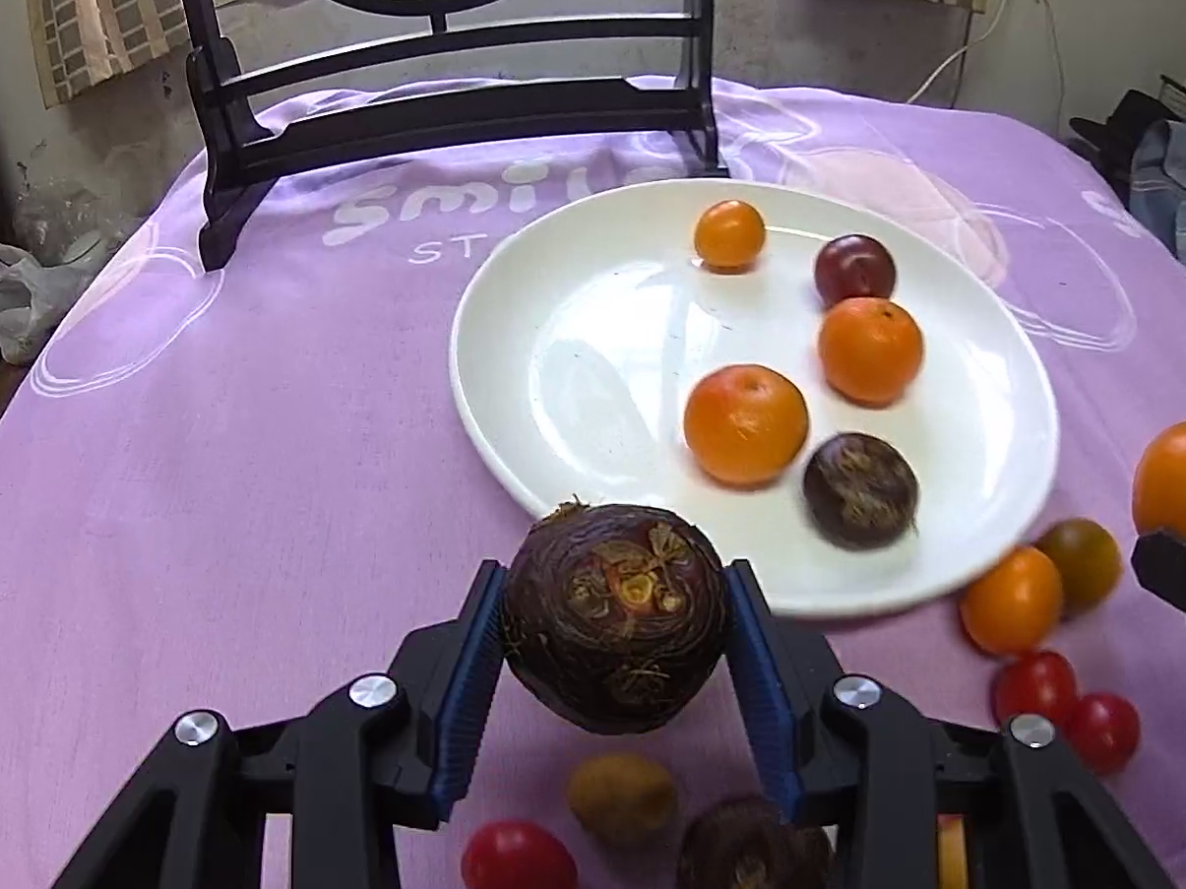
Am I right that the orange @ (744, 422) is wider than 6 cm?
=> No.
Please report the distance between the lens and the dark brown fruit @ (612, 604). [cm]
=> 9.8 cm.
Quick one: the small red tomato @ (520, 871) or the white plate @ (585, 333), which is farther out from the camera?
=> The white plate.
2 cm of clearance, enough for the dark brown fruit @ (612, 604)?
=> No.
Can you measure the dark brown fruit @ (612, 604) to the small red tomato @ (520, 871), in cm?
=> 8.6 cm.
